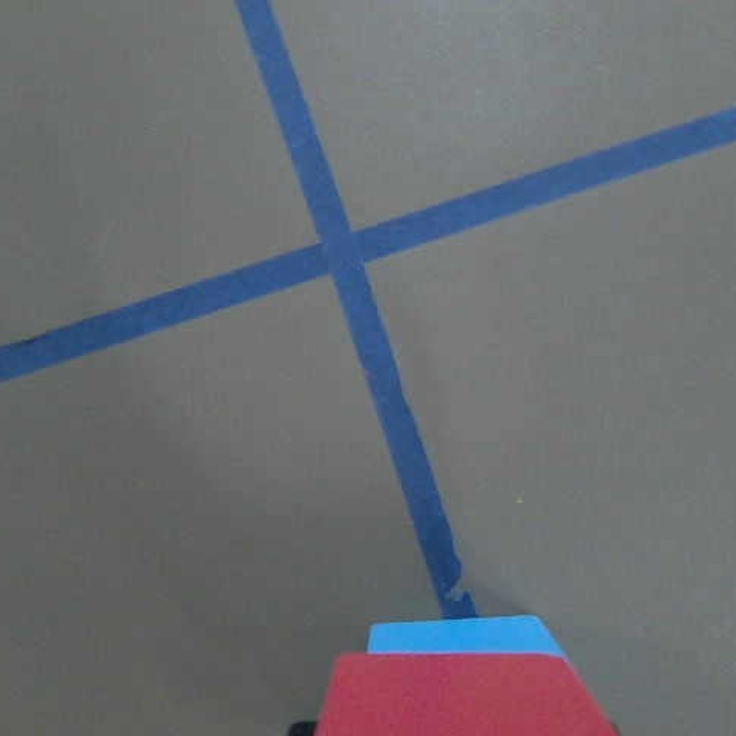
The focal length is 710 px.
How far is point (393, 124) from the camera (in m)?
0.217
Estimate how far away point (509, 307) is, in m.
0.213
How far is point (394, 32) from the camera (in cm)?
21.9
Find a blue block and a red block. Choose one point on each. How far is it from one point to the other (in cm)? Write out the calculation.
Blue block: at (460, 634), depth ≈ 19.4 cm
Red block: at (466, 693), depth ≈ 13.8 cm
Gap across the image ≈ 1.0 cm
Depth gap = 19.4 − 13.8 = 5.6 cm
Total distance = √(gap across the image² + depth gap²) = √(1.0² + 5.6²) = 5.7 cm
